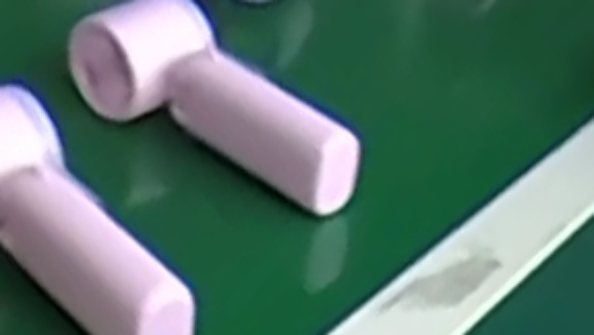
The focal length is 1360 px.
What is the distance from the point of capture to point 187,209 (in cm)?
70.9

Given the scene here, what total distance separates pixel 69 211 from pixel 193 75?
0.483 ft

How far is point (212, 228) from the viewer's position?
27.68 inches

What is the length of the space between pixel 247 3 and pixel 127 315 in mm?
386

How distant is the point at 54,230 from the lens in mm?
541

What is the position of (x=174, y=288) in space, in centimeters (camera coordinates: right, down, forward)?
(-4.5, 4.5, 50.7)

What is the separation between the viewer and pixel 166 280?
1.671 feet

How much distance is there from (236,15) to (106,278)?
38.4 centimetres

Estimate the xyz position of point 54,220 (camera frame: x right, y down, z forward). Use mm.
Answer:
(-96, 21, 543)

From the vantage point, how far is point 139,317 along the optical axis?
0.505m

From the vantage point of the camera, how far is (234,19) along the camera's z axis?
2.875ft

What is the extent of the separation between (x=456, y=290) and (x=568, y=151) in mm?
162

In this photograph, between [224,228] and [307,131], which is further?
[224,228]

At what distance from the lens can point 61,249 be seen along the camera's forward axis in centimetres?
53.9

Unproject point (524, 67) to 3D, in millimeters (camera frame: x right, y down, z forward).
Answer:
(170, -75, 1013)

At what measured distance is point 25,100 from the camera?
592 millimetres

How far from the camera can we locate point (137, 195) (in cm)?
72.3

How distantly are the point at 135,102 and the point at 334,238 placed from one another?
126mm

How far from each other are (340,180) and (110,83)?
14.4 cm
